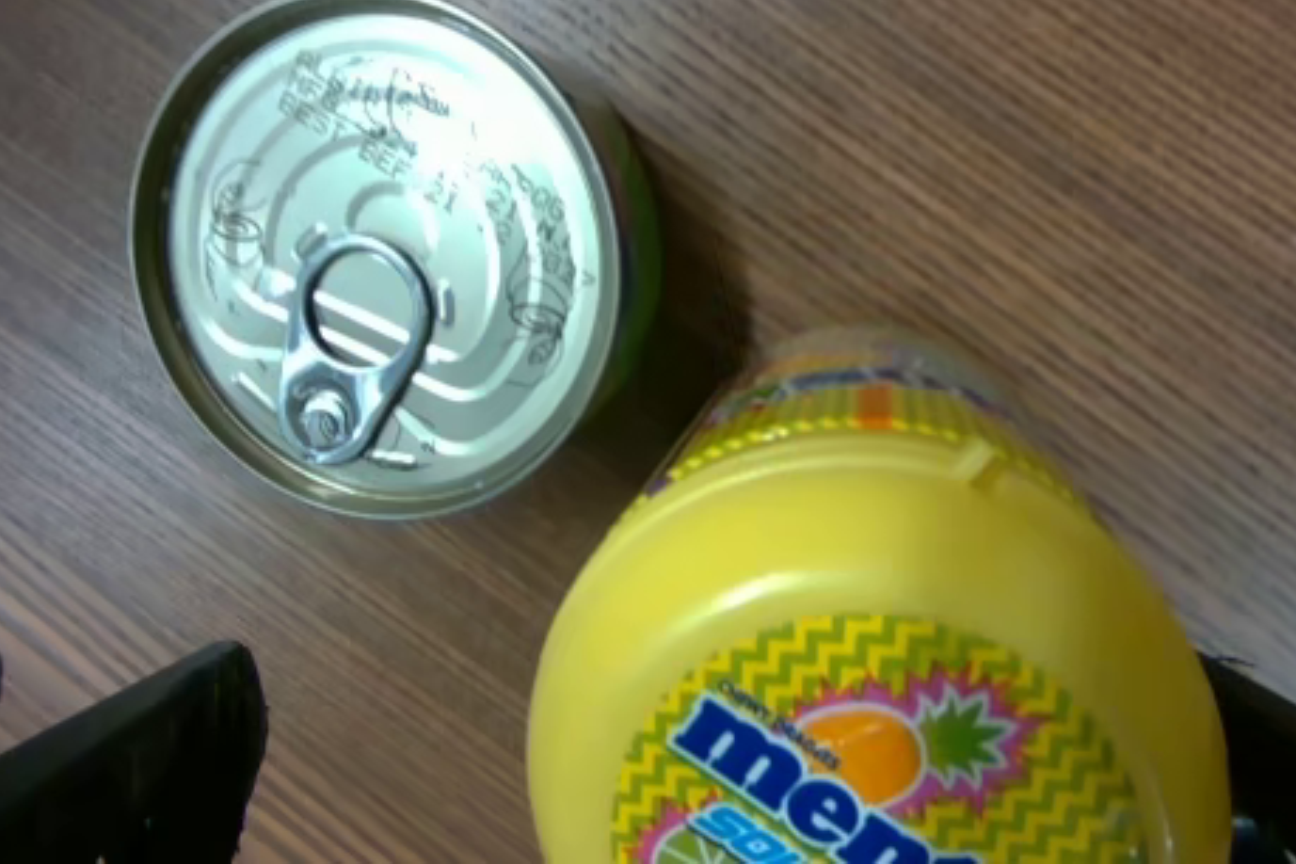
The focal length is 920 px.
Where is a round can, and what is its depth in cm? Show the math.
Pixel: (393, 216)
Opposite edges: (160, 113), (600, 394)
Apparent span = √((600 - 160)² + (394 - 113)²) = 522 px
True span ≈ 7.6 cm
Depth = focal length × true span / apparent span = 920 × 7.6 / 522 = 13.4 cm
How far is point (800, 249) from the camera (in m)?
0.152
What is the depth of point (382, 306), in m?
0.133
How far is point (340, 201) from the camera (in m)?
0.131
